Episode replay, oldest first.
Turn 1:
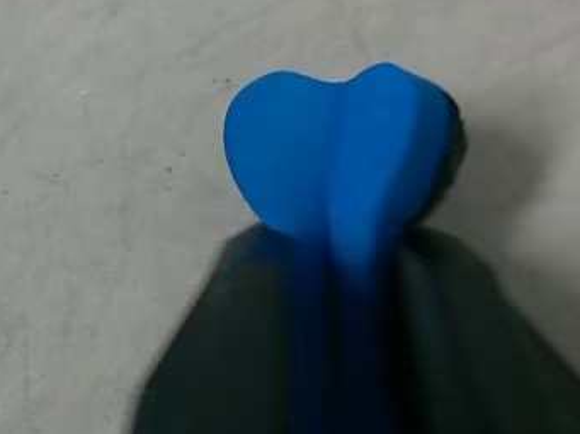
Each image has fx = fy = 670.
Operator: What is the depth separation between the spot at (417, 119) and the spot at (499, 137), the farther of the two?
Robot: 1.1 inches
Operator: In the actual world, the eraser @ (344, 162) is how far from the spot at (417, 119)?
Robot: 0.4 inches
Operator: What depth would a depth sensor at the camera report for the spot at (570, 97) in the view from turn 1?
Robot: 4.5 inches
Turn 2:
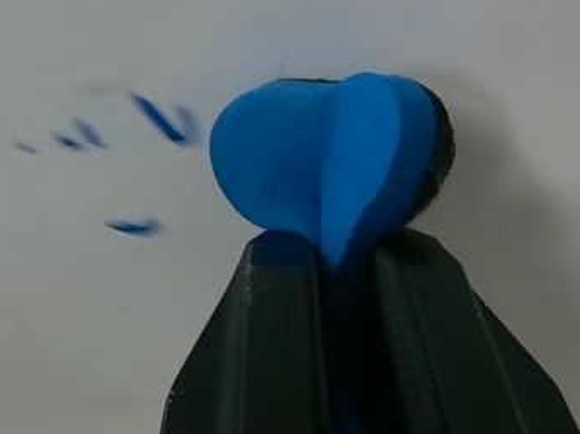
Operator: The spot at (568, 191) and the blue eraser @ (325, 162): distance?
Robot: 1.5 inches
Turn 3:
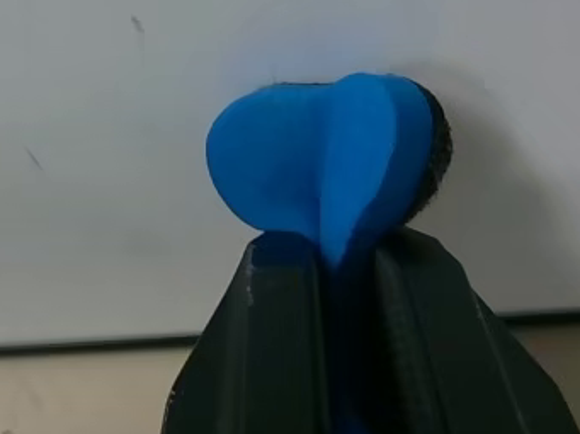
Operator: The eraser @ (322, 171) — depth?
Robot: 3.6 inches
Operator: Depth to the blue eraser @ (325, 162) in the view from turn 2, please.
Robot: 3.5 inches
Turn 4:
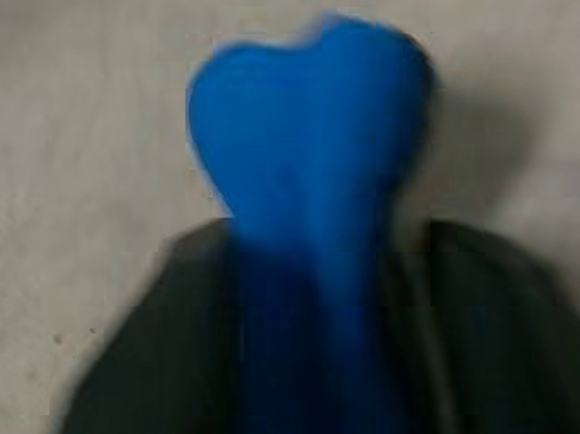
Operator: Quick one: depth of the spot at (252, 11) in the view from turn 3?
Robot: 3.2 inches
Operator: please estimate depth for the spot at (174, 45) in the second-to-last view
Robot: 3.4 inches
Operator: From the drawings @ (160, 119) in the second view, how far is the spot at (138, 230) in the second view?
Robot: 0.8 inches
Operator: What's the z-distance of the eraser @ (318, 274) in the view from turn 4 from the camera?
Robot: 3.5 inches
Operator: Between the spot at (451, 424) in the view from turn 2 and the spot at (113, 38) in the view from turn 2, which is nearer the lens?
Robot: the spot at (451, 424) in the view from turn 2
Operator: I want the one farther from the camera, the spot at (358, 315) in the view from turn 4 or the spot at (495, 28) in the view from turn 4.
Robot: the spot at (495, 28) in the view from turn 4
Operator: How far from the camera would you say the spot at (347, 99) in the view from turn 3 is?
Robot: 3.4 inches
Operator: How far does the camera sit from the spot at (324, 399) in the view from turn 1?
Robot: 3.3 inches
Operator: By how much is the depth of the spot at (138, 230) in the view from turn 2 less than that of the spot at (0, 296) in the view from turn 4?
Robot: 0.9 inches
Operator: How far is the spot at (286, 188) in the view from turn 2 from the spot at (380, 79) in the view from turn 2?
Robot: 0.8 inches
